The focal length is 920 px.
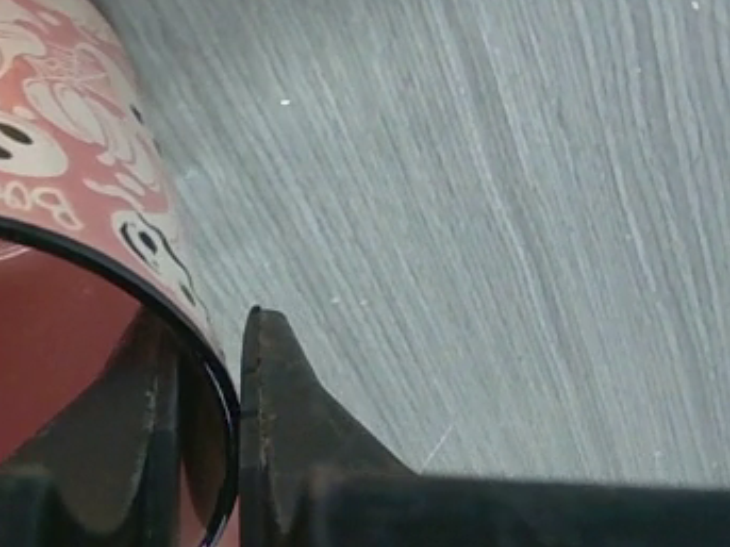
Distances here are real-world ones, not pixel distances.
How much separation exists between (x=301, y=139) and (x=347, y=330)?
0.069 m

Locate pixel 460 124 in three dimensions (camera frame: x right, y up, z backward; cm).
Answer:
(2.5, 4.1, -25.5)

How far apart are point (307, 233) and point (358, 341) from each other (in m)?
0.046

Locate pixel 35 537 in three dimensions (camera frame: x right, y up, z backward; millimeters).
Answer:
(-12, -9, -32)

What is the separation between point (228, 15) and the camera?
8.39 inches

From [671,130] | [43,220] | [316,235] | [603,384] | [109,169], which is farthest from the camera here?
[603,384]

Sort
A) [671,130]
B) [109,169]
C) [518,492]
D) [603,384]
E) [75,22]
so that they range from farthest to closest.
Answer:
[603,384]
[671,130]
[75,22]
[109,169]
[518,492]

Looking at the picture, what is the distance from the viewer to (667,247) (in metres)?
0.312

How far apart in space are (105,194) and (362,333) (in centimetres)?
17.4

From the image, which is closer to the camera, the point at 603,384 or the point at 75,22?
the point at 75,22

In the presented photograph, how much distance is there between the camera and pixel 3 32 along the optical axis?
0.459 ft

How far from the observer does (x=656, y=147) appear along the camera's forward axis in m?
0.286

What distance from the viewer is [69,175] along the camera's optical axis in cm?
11.2

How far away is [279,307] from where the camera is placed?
26.8cm

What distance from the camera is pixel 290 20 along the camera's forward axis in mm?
220

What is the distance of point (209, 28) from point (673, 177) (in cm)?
15.6

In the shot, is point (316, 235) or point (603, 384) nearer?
point (316, 235)

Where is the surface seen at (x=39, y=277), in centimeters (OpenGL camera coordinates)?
(-6.7, -0.1, -18.2)

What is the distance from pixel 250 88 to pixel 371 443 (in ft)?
0.494

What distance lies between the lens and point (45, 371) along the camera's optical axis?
0.171m

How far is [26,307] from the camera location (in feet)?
0.586

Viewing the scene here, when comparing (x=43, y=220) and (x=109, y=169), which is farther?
(x=109, y=169)

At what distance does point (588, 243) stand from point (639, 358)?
6.2cm
